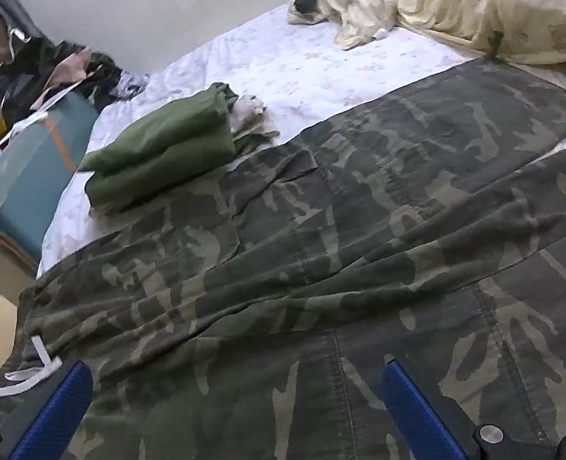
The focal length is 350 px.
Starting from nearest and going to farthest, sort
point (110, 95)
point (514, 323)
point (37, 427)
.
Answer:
1. point (37, 427)
2. point (514, 323)
3. point (110, 95)

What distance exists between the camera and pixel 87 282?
45.2 centimetres

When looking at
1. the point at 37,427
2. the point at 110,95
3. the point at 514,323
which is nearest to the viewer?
the point at 37,427

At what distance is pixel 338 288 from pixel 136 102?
1.152 m

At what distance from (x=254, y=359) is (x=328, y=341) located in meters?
0.069

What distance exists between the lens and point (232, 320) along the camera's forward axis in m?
0.313

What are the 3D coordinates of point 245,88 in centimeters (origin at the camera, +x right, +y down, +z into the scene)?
(-7.9, -33.3, 77.1)

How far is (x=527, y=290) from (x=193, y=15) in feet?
5.560

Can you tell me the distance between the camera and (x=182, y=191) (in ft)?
1.809

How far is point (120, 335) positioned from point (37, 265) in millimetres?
371

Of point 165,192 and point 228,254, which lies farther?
point 165,192

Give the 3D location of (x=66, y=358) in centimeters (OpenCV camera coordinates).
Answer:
(-28.2, 16.6, 37.2)

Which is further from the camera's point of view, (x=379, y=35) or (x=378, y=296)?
(x=379, y=35)

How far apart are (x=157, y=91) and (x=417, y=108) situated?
38.91 inches

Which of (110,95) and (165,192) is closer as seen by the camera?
(165,192)

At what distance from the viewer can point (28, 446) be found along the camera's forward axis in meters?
0.053

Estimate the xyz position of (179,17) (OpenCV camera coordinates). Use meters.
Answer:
(-0.449, -1.024, 1.386)

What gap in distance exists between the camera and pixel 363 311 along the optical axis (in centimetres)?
28.5

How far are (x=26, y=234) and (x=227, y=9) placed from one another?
1.406 m

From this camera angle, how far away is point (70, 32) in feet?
4.074

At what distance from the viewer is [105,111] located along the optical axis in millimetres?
1203

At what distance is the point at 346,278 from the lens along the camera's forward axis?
313 millimetres

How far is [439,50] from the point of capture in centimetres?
58.9
